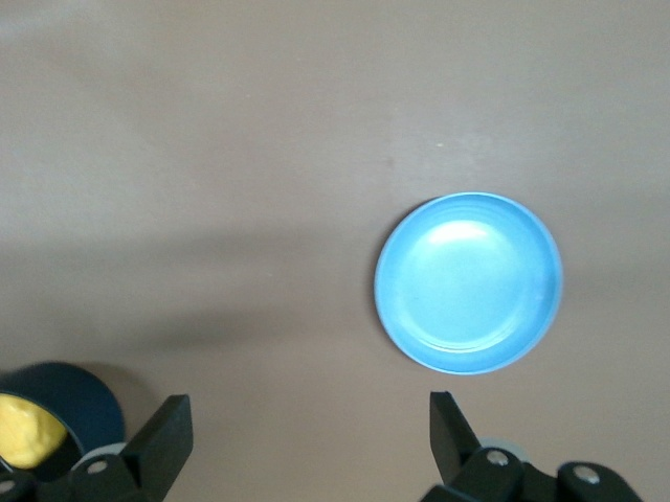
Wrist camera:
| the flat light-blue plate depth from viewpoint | 441 mm |
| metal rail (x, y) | not in view |
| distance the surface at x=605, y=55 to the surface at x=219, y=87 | 406 mm |
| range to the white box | not visible |
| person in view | false |
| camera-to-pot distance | 391 mm |
